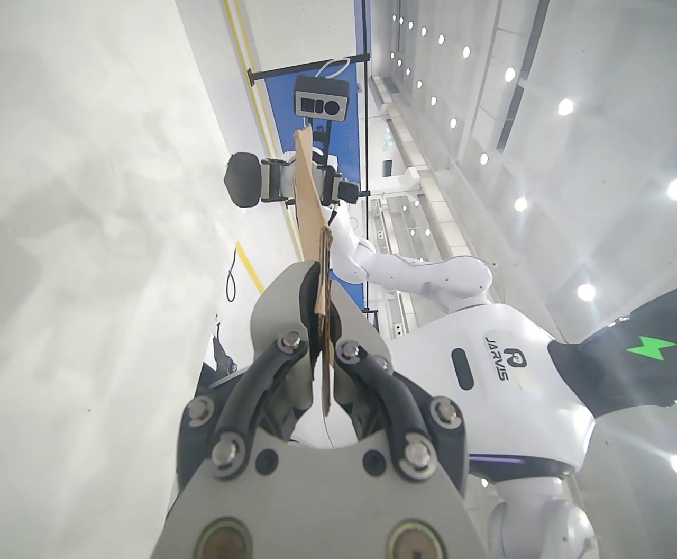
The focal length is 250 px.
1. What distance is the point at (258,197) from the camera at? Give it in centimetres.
Roughly 29.6 centimetres from the viewpoint.
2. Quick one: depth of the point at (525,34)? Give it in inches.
Roughly 115.9 inches from the viewpoint.
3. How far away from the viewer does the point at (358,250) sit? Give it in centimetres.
Maybe 57.4 centimetres.
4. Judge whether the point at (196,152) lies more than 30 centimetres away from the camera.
yes
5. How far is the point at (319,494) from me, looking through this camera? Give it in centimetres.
Approximately 5.1 centimetres.
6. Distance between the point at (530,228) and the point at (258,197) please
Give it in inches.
About 180.4 inches.
